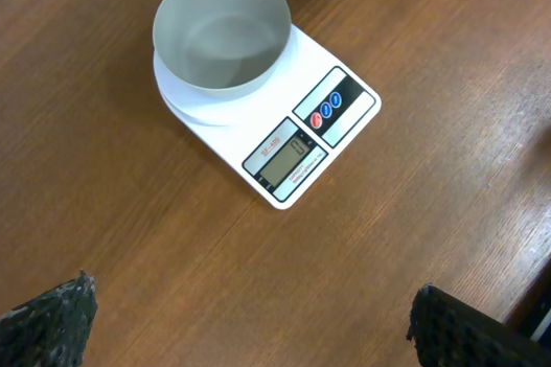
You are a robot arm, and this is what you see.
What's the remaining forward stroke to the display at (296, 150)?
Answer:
Estimated 24.1 centimeters.
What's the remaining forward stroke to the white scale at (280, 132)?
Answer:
Estimated 25.0 centimeters.
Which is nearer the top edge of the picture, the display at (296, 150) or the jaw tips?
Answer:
The display at (296, 150) is nearer the top of the picture than the jaw tips.
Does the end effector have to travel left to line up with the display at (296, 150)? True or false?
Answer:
false
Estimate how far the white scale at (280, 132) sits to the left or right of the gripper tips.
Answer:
About 2.1 centimeters to the right, I think.
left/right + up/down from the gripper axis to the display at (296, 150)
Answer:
Shift 3.7 centimeters to the right and 4.6 centimeters down.
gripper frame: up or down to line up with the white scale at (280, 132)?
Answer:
It's down.
